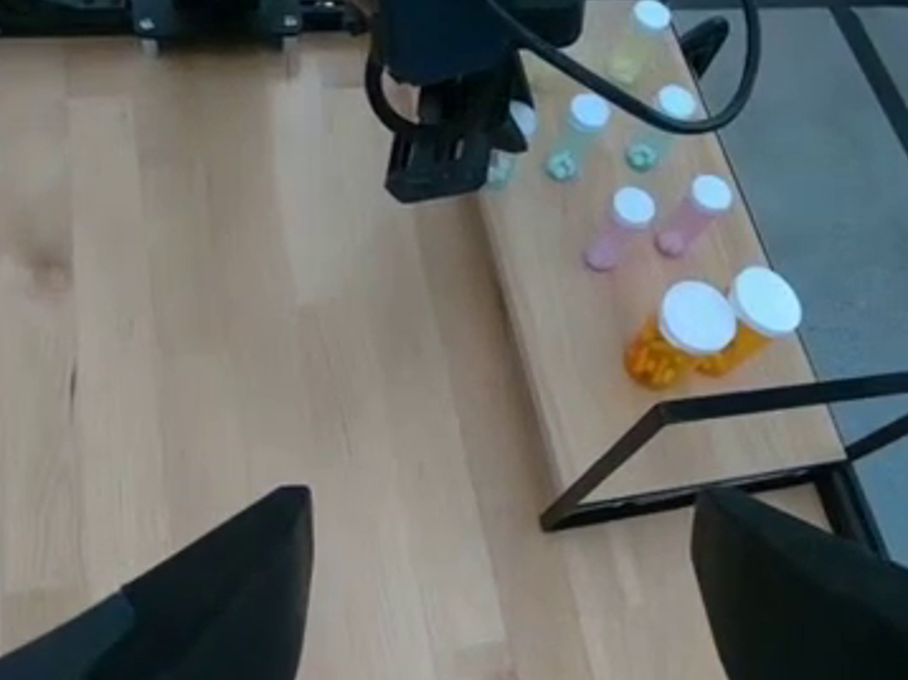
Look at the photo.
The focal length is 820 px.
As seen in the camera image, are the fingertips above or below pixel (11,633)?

Above.

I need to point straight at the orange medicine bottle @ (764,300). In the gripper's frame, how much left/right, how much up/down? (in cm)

19.3 cm right; 6.9 cm down.

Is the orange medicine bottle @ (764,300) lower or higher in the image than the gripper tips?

Higher.

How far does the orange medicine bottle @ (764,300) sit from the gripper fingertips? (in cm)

~42.5 cm.

